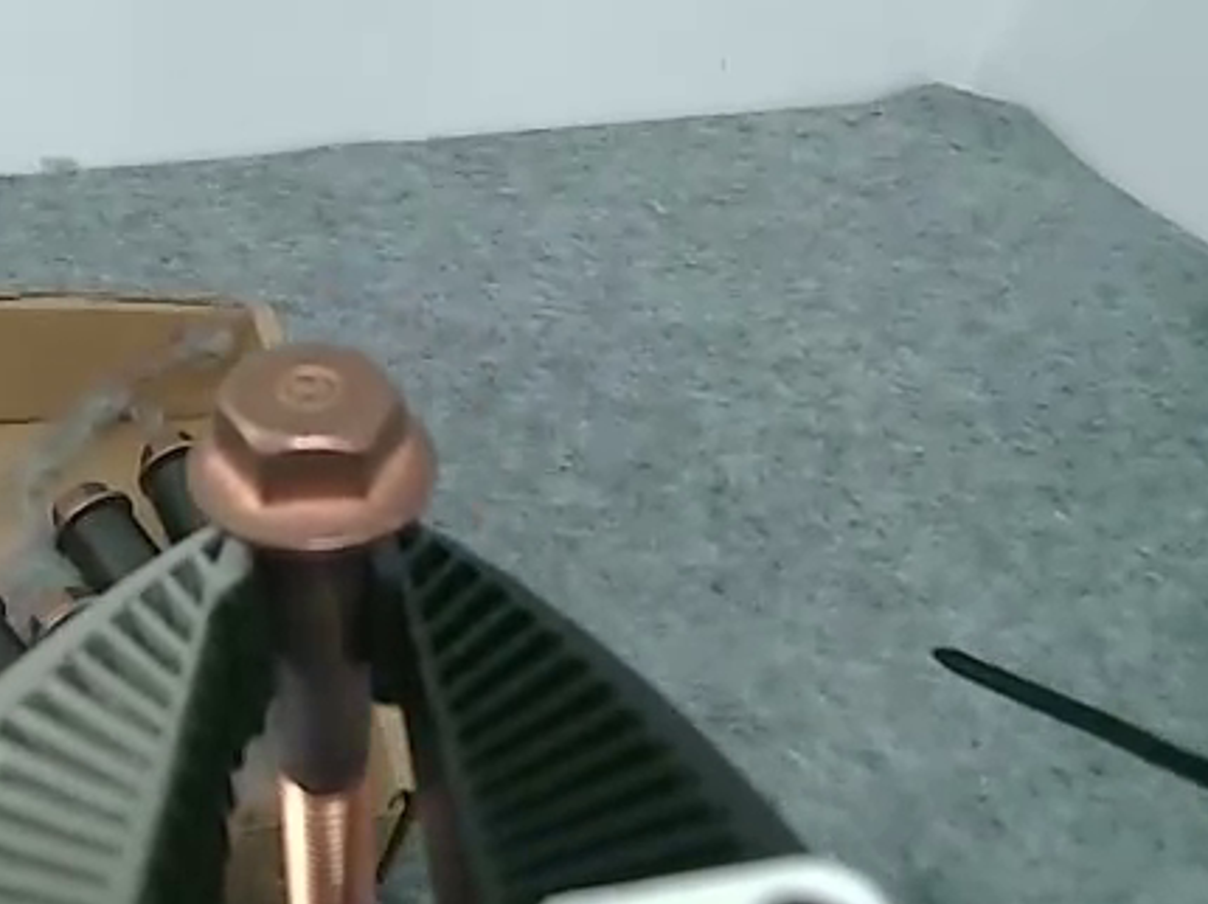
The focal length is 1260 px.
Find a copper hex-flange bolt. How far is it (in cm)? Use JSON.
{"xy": [310, 459], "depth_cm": 10.9}
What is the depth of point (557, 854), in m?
0.081
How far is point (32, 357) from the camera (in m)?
0.329
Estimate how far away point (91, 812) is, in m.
0.084
